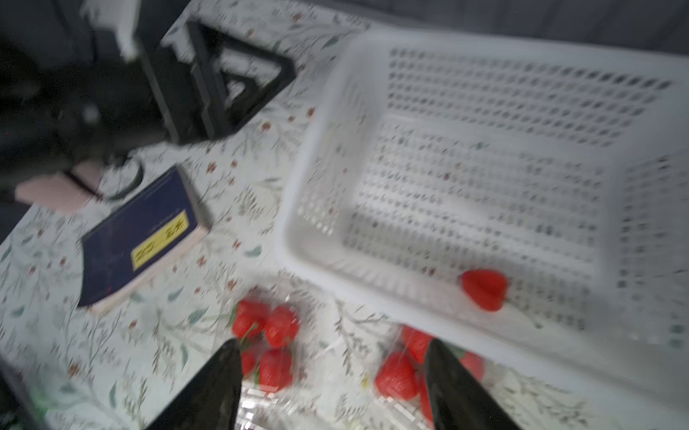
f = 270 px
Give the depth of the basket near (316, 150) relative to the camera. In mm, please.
It's 266 millimeters away.
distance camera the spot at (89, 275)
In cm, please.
I'd estimate 37.6 centimeters.
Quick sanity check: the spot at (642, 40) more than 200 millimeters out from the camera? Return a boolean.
true
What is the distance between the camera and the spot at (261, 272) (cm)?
Estimated at 35.5 centimeters.
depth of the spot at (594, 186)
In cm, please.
The spot at (594, 186) sits about 31.0 centimeters away.
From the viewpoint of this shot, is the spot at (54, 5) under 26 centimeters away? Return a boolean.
false
